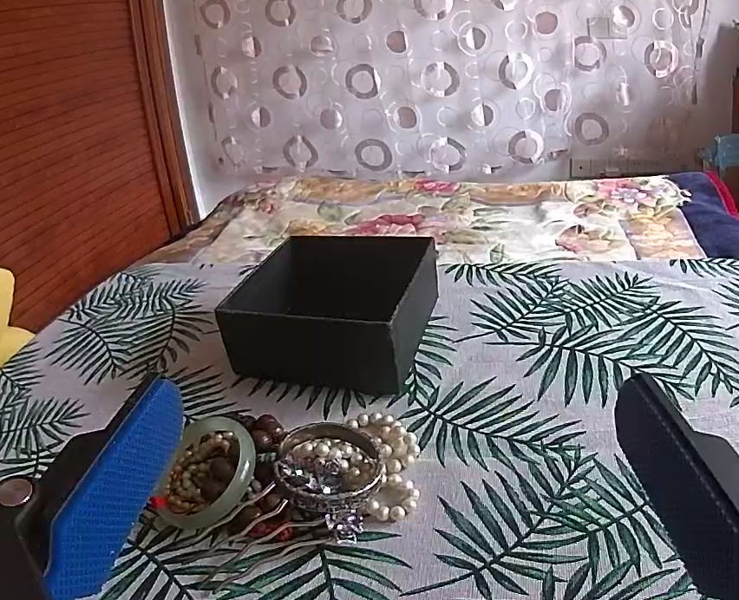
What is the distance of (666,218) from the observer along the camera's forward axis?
1.161 metres

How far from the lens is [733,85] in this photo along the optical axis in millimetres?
1720

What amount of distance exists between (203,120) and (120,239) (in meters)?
1.262

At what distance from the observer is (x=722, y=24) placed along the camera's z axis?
161.9 cm

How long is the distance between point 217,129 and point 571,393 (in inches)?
91.89

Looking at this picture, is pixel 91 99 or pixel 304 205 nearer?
pixel 91 99

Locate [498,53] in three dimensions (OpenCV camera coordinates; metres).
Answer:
(0.512, -0.977, 1.925)

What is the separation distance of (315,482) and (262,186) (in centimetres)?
144.6

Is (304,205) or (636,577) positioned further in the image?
(304,205)

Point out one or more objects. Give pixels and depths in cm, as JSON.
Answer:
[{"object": "leaf-print bedspread", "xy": [576, 427], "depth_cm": 29.0}]

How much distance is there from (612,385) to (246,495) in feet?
0.755

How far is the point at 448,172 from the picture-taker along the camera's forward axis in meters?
2.213

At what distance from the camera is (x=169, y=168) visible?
4.799 feet

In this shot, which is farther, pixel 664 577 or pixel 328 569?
pixel 328 569

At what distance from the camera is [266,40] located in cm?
208.3

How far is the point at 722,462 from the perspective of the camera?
0.072 metres

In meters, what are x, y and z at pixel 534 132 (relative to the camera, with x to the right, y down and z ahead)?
(0.681, -0.683, 2.051)

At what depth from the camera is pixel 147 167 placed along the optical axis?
1360 millimetres
